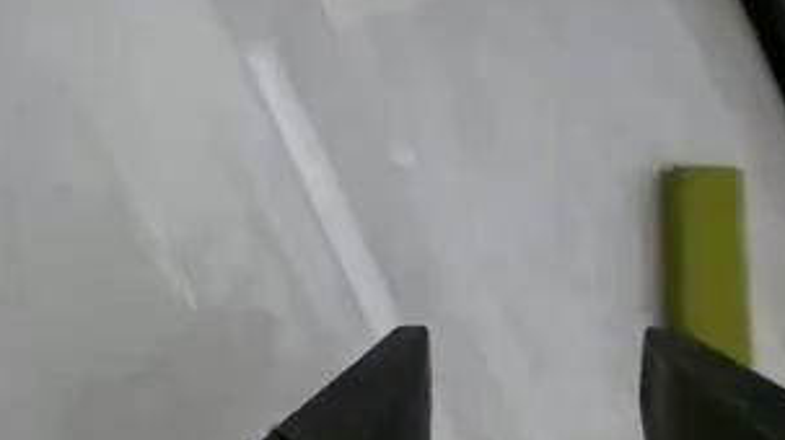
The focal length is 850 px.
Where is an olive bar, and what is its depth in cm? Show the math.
Location: (705, 260)
Endpoints: (661, 267), (746, 265)
Span in pixels = √((746 − 661)² + (267 − 265)²) = 85 px
True span ≈ 3.0 cm
Distance from the camera = focal length × true span ÷ span in pixels = 850 × 3.0 ÷ 85 = 30.0 cm
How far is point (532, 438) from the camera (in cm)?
27.6
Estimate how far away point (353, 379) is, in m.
0.089
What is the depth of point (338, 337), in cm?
26.3
